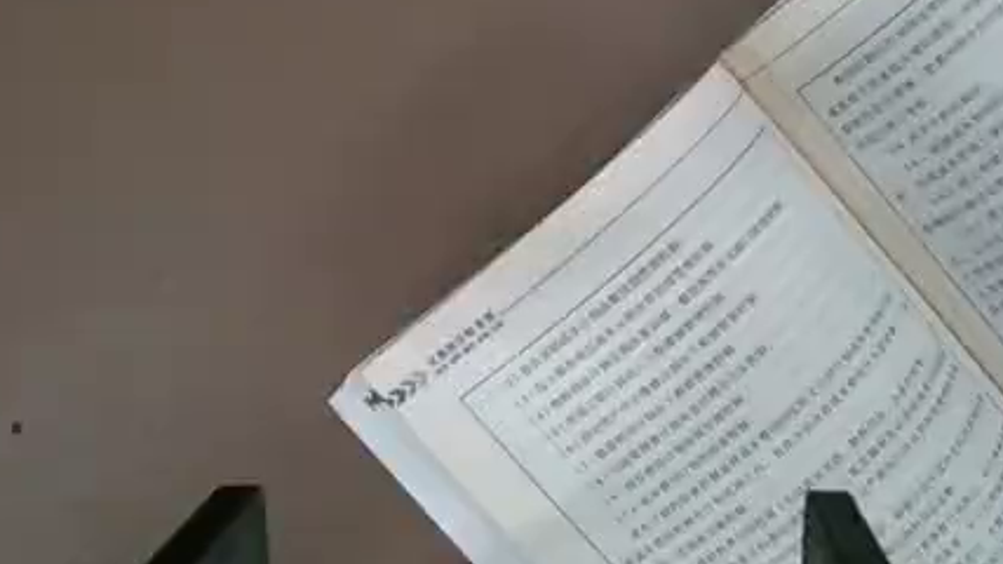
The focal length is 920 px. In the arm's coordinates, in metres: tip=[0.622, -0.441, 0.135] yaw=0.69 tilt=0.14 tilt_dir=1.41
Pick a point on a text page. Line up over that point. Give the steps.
Text page: pixel (696, 348)
Going straight down, the gripper lands at: (527, 376)
Offset right in the picture ≈ 0.048 m
Offset up in the picture ≈ 0.007 m
Picture right, in the arm's axes = (cos(yaw), sin(yaw)) = (cos(0.69), sin(0.69)) = (0.771, 0.637)
Picture up, in the arm's axes = (-sin(yaw), cos(yaw)) = (-0.637, 0.771)
Move = offset right × picture right + offset up × picture up = 0.048 × (0.771, 0.637) + 0.007 × (-0.637, 0.771) = (0.033, 0.036) m
New position = tip + move = (0.622, -0.441) + (0.033, 0.036) = (0.655, -0.405) m
Distance to move = √(0.033² + 0.036²) = 0.049 m
Already lined up (within 0.02 m)? 0.049 ≥ 0.02, so no
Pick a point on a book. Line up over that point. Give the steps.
Book: pixel (968, 254)
Going straight down, the gripper lands at: (527, 376)
Offset right in the picture ≈ 0.135 m
Offset up in the picture ≈ 0.031 m
Picture right, in the arm's axes = (cos(yaw), sin(yaw)) = (cos(0.69), sin(0.69)) = (0.771, 0.637)
Picture up, in the arm's axes = (-sin(yaw), cos(yaw)) = (-0.637, 0.771)
Move = offset right × picture right + offset up × picture up = 0.135 × (0.771, 0.637) + 0.031 × (-0.637, 0.771) = (0.084, 0.110) m
New position = tip + move = (0.622, -0.441) + (0.084, 0.110) = (0.706, -0.331) m
Distance to move = √(0.084² + 0.110²) = 0.138 m
Already lined up (within 0.02 m)? 0.138 ≥ 0.02, so no
